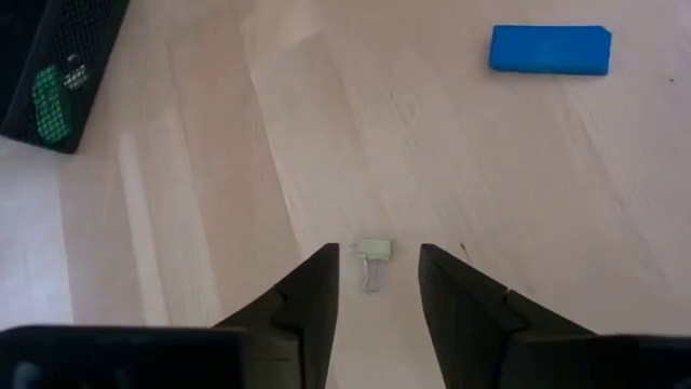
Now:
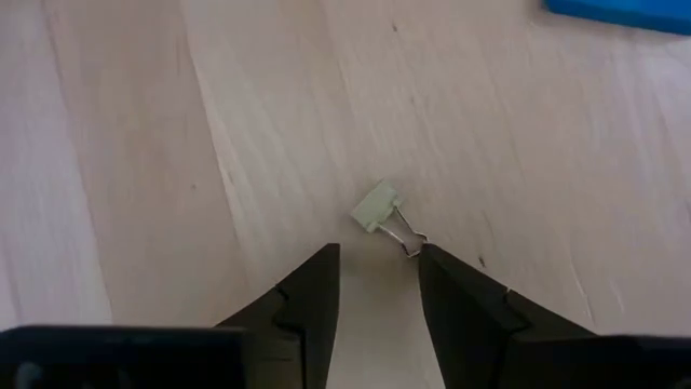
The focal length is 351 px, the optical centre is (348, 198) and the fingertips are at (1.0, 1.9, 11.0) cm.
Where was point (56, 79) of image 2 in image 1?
[186, 152]
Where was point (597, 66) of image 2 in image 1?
[536, 106]
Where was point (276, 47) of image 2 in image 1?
[317, 120]
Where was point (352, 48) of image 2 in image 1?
[365, 114]
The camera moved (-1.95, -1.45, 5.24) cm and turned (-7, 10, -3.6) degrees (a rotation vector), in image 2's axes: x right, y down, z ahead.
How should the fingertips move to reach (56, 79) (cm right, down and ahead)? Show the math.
Same point in image 1: (186, 152)
Lens distortion: small
With the camera's turn undone = (186, 152) rotated by (7, -10, 3.6) degrees = (104, 86)
Parallax in x = 104 - 56 = 48 px
Pixels from centre = 104 - 348 = -244 px
Depth = (focal length · move right - pixels from centre · move ahead) / parallax = (351 · (-1.95) - (-244) · 5.24) / 48 = (-684.45 - (-1278.56)) / 48 = 594.11 / 48 = 12.4 cm
Right of the camera ≈ -10.5 cm
Down from the camera ≈ -4.2 cm
From the fingertips = (right, down, depth) - fingertips = (-10.5, -4.2, 12.4) - (1.0, 1.9, 11.0) = (-11.5, -6.1, 1.4) cm
If I closed now, would that point be between the fingertips? no
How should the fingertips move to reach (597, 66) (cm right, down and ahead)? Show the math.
Same point in image 1: (536, 106)
Lens distortion: small
With the camera's turn undone = (536, 106) rotated by (7, -10, 3.6) degrees = (475, 77)
Parallax in x = 475 - 597 = -122 px
Pixels from centre = 475 - 348 = 127 px
Depth = (focal length · move right - pixels from centre · move ahead) / parallax = (351 · (-1.95) - 127 · 5.24) / (-122) = (-684.45 - 665.48) / (-122) = -1349.93 / (-122) = 11.1 cm
Right of the camera = (x - centre x) · depth / focal length = (597 - 348) · 11.1 / 351 = 7.9 cm
Down from the camera = (y - centre y) · depth / focal length = (66 - 198) · 11.1 / 351 = -4.2 cm
From the fingertips = (right, down, depth) - fingertips = (7.9, -4.2, 11.1) - (1.0, 1.9, 11.0) = (6.9, -6.1, 0.1) cm
If I closed now, would that point be between the fingertips? no
